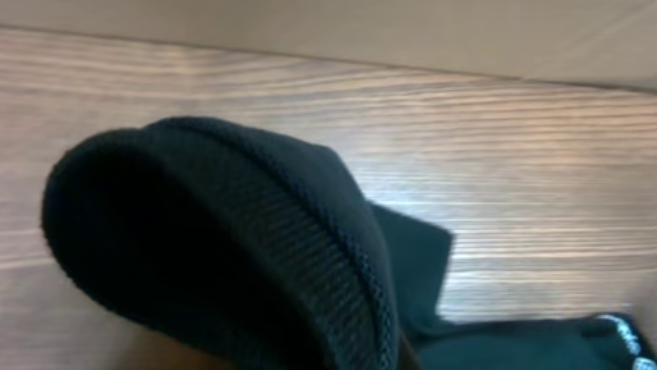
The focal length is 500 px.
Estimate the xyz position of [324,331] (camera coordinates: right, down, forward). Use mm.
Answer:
(0, 21, 73)

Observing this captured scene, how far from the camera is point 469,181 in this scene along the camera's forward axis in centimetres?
40.8

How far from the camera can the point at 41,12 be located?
34.2 cm

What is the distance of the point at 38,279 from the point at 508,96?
1.283 ft

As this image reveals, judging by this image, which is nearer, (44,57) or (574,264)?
(44,57)

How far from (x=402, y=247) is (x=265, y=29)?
7.52 inches

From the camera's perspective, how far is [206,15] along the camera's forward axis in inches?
13.23

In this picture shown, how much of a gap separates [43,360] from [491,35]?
37.3 centimetres

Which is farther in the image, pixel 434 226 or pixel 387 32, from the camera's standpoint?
pixel 434 226

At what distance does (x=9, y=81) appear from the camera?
36.3cm

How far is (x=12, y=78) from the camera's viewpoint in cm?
36.4

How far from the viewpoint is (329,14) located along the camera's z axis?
32.7 cm

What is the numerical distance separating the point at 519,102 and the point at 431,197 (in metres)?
0.13

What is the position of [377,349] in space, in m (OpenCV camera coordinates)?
(0.008, 0.025, 0.076)

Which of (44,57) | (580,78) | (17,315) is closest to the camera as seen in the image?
(17,315)

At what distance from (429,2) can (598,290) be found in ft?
0.93

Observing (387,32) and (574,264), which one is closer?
(387,32)

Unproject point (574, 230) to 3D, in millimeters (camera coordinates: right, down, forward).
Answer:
(214, 40, 416)

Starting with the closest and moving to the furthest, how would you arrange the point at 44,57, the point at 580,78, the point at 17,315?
1. the point at 17,315
2. the point at 44,57
3. the point at 580,78

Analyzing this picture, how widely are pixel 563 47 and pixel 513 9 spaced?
87 mm

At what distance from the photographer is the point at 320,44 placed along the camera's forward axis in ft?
1.24

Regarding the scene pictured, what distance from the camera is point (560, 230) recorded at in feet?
1.36

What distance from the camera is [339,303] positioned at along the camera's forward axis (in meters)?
0.08
